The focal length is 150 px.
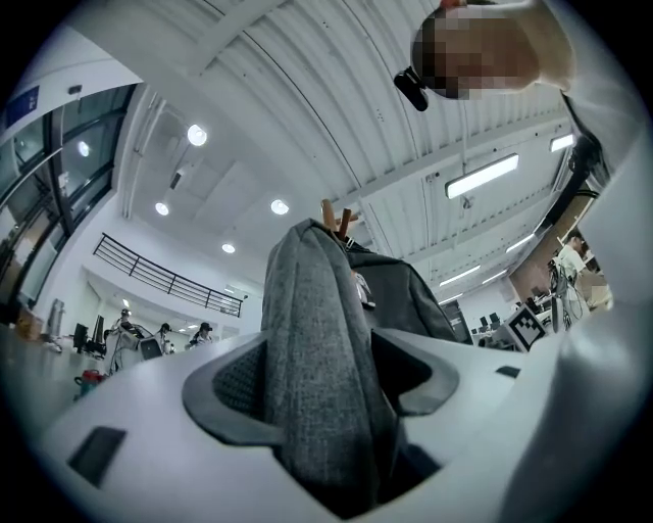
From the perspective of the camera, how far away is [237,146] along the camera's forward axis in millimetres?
1087

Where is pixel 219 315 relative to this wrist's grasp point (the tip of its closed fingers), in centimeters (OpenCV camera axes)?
(-368.9, 188.3, 441.4)

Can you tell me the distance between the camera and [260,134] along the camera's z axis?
104.6 centimetres

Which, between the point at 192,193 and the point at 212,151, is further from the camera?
the point at 192,193

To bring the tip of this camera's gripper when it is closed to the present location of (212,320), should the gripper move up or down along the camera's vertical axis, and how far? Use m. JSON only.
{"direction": "down", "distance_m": 1.991}

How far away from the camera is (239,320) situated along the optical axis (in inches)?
194.90

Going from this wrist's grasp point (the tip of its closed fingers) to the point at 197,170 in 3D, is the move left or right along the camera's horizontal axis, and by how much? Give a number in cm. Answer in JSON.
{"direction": "left", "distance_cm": 147.9}

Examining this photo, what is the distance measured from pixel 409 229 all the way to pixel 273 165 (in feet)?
6.846

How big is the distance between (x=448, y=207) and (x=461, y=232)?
882mm

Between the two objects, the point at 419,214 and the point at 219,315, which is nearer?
the point at 419,214

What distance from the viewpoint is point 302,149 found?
1.226m

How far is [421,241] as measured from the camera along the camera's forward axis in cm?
250.9

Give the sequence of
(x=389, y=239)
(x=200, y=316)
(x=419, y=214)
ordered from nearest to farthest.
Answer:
(x=419, y=214) → (x=389, y=239) → (x=200, y=316)

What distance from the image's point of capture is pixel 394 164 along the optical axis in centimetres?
140.5

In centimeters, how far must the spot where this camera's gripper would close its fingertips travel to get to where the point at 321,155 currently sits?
156.9

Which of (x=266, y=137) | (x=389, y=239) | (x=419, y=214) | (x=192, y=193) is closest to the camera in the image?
(x=266, y=137)

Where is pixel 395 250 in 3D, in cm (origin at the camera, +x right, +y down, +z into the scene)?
(125.7, -15.3, 267.8)

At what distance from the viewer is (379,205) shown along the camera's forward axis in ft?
6.024

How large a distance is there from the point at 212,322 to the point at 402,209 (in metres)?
6.025

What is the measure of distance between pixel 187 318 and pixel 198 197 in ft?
14.921

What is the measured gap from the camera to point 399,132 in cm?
111.9

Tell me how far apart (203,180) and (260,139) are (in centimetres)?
95.6

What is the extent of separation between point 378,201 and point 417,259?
1.632m

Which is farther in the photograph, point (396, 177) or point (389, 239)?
point (389, 239)

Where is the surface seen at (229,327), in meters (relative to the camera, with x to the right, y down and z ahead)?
(-3.410, 2.392, 4.605)

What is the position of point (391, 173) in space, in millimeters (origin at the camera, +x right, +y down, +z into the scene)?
(688, -917, 1448)

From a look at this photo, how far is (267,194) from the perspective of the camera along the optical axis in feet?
5.338
